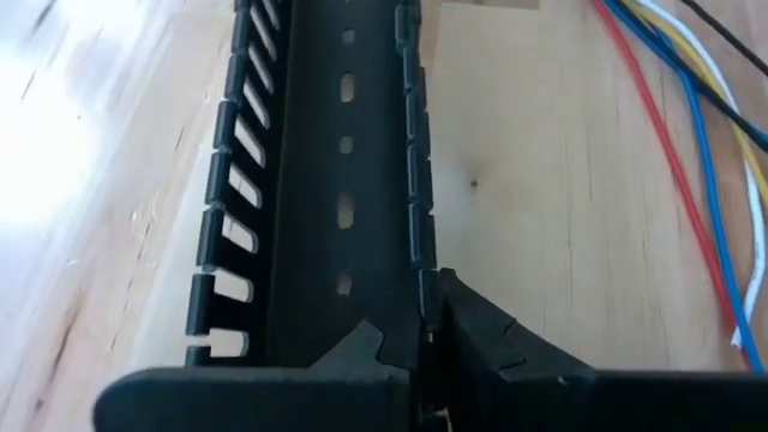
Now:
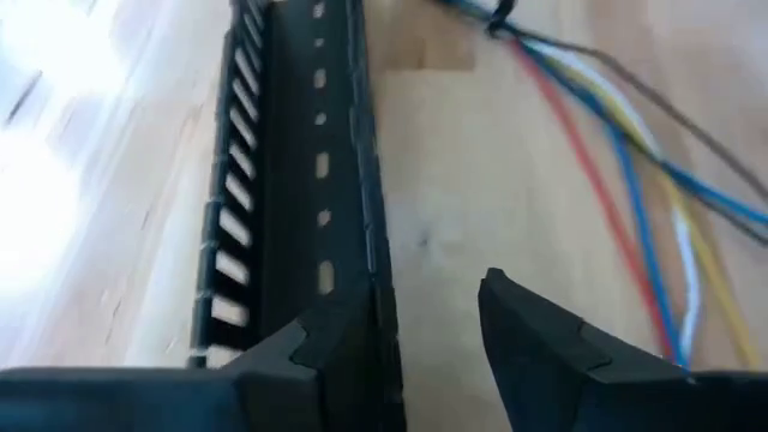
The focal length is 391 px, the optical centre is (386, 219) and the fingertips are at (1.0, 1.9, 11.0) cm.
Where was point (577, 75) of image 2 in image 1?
[654, 17]
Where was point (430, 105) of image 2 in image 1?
[487, 42]
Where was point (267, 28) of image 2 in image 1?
out of view
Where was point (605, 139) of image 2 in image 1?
[676, 87]
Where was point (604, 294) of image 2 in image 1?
[662, 251]
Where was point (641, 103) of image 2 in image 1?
[722, 51]
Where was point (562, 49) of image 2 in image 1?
out of view
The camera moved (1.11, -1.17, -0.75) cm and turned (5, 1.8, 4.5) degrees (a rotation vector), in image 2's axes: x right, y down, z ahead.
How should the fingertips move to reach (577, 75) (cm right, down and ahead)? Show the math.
Same point in image 1: (654, 17)
Lens distortion: small
With the camera's turn undone = (654, 17) rotated by (-5, -1.8, -4.5) degrees = (612, 43)
Shift in x = 612 - 577 = 35 px
Pixels from centre = 612 - 386 = 226 px
Depth = (focal length · move right - pixels from centre · move ahead) / shift = (391 · 1.11 - 226 · (-0.75)) / 35 = (434.01 - (-169.5)) / 35 = 603.51 / 35 = 17.2 cm
Right of the camera = (x - centre x) · depth / focal length = (577 - 386) · 17.2 / 391 = 8.4 cm
Down from the camera = (y - centre y) · depth / focal length = (75 - 219) · 17.2 / 391 = -6.3 cm
Offset = (right, down, depth) - fingertips = (8.4, -6.3, 17.2) - (1.0, 1.9, 11.0) = (7.4, -8.2, 6.2) cm
Is that point where the fingertips would close? no
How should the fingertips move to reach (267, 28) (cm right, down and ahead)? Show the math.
Same point in image 1: out of view, so can't triangulate
Estimated depth ≈ 19.4 cm
Right of the camera ≈ -6.0 cm
Down from the camera ≈ -9.6 cm
Offset = (right, down, depth) - fingertips = (-6.0, -9.6, 19.4) - (1.0, 1.9, 11.0) = (-7.0, -11.5, 8.4) cm
Is that point where the fingertips would close? no
